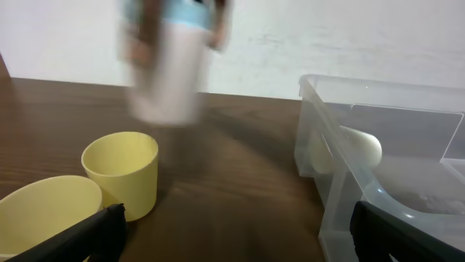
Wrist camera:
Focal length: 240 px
Determine the length of the yellow cup near (x=120, y=156). Round it. Write numbers in words. Answer: Eleven centimetres.
Depth to the yellow cup near (x=120, y=156), please. Round it. Write numbers in words. Answer: Thirty centimetres.
Taking depth into account, what's the distance between the yellow cup near (x=120, y=156) and the container near (x=407, y=178)? Round it. Write numbers in words. Answer: Forty-three centimetres.
